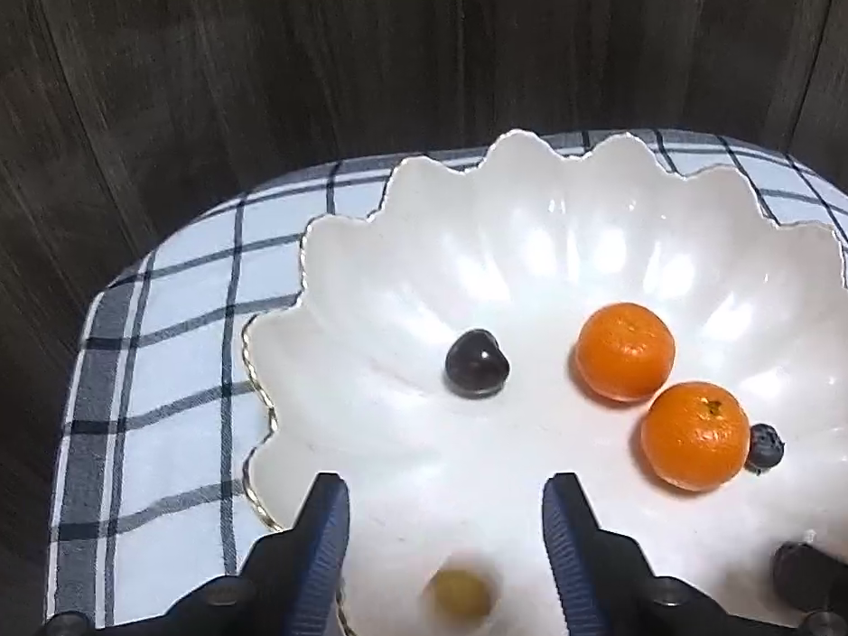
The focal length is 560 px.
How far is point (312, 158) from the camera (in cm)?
49.7
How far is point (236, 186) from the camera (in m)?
0.439
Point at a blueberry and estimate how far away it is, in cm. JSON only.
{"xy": [766, 446], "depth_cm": 21.4}
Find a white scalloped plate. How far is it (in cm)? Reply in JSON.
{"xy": [543, 238], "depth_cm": 28.8}
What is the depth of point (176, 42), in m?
0.320
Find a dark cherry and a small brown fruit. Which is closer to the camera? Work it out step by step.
Dark cherry: at (477, 363), depth ≈ 23.9 cm
Small brown fruit: at (463, 595), depth ≈ 18.3 cm
Comparison: 18.3 < 23.9
Answer: small brown fruit
